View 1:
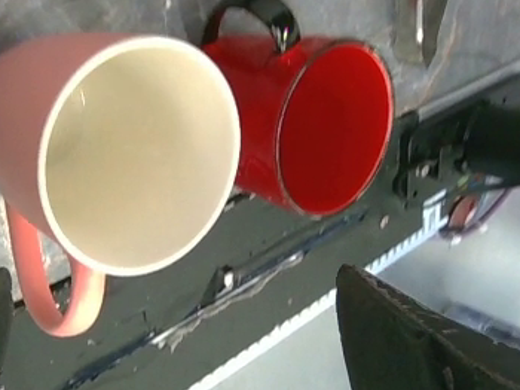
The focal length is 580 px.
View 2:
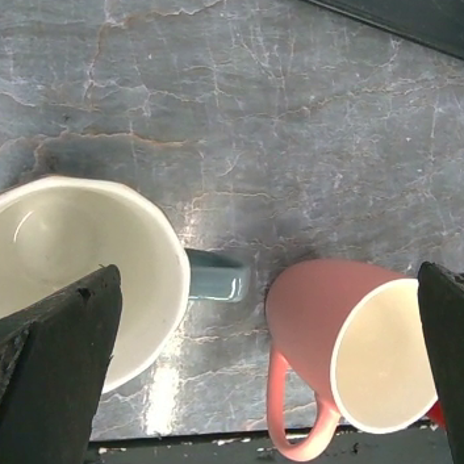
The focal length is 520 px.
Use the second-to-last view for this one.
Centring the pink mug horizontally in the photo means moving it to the right.
